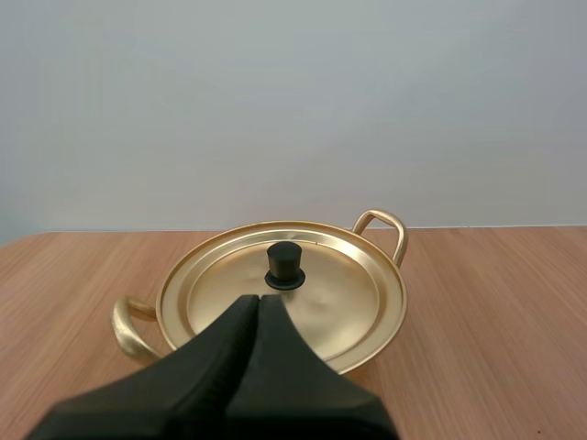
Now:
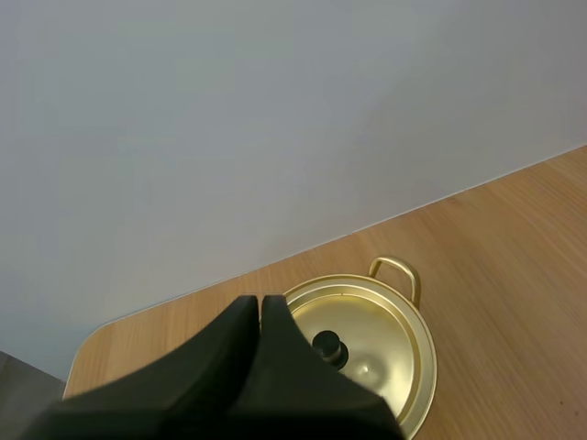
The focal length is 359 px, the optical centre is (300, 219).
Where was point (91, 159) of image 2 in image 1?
[124, 24]
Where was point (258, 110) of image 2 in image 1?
[299, 42]
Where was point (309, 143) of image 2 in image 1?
[335, 100]
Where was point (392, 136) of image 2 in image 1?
[415, 128]
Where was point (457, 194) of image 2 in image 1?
[459, 228]
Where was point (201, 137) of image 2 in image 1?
[236, 47]
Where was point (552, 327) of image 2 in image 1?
[540, 358]
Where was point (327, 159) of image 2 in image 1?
[346, 128]
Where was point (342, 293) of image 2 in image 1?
[317, 242]
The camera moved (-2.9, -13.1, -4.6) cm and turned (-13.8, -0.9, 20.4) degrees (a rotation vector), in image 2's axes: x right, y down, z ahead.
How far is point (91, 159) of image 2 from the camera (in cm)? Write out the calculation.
In image 1: (124, 24)
Lens distortion: small
Without the rotation = (124, 24) rotated by (13.8, 0.9, -20.4) degrees = (23, -12)
Parallax in y = -12 - 159 = -171 px
Pixels from centre = -12 - 219 = -231 px
Depth = (focal length · move down - pixels from centre · move ahead) / parallax = (359 · (-13.1) - (-231) · (-4.6)) / (-171) = (-4702.9 - 1062.6) / (-171) = -5765.5 / (-171) = 33.7 cm
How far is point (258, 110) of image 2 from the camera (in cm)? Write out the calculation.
In image 1: (299, 42)
Lens distortion: small
Without the rotation = (299, 42) rotated by (13.8, 0.9, -20.4) degrees = (216, -67)
Parallax in y = -67 - 110 = -177 px
Pixels from centre = -67 - 219 = -286 px
Depth = (focal length · move down - pixels from centre · move ahead) / parallax = (359 · (-13.1) - (-286) · (-4.6)) / (-177) = (-4702.9 - 1315.6) / (-177) = -6018.5 / (-177) = 34.0 cm
